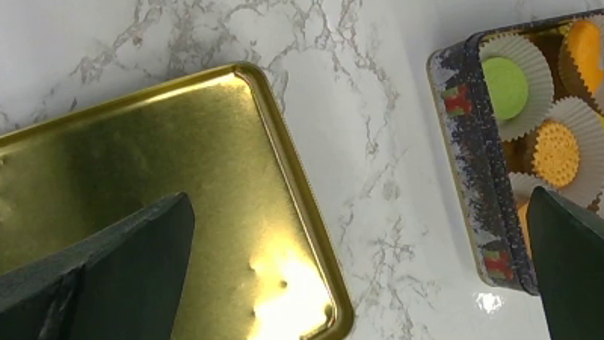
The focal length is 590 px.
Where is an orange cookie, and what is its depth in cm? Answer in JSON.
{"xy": [554, 148], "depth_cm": 42.9}
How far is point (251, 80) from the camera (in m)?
0.344
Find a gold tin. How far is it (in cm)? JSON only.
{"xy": [17, 197], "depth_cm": 29.0}
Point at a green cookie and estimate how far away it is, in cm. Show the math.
Position in the image: (508, 83)
Opposite edges: (499, 58), (515, 115)
Size in the image = √((515 − 499)² + (115 − 58)²) = 59 px
True size ≈ 4.1 cm
Distance = focal length × true size ÷ size in the image = 590 × 4.1 ÷ 59 = 41.0 cm
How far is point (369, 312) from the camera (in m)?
0.372
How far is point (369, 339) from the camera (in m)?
0.371
